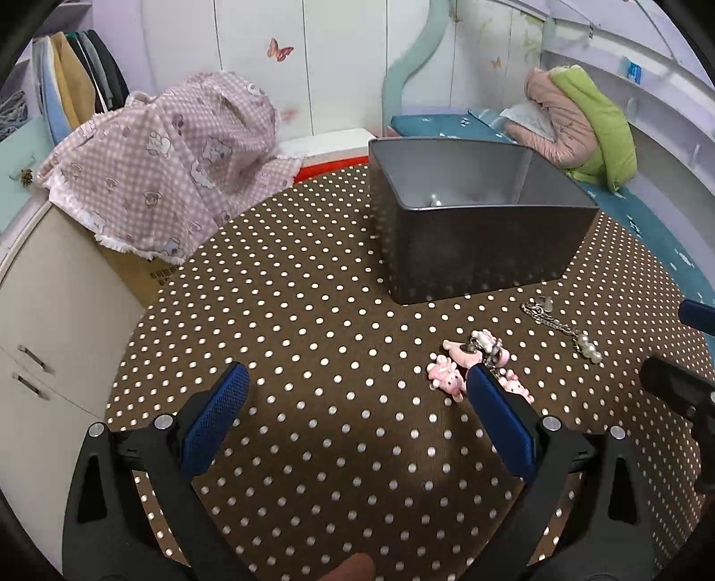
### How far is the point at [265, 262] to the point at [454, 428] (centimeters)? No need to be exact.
~16 centimeters.

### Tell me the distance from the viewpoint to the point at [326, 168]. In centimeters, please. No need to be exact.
~107 centimeters.

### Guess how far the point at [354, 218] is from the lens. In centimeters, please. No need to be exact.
~22 centimeters.

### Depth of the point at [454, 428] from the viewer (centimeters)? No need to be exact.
~11 centimeters.

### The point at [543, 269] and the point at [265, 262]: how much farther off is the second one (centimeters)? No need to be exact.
~4 centimeters.

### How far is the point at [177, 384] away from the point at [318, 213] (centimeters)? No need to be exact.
~17 centimeters.

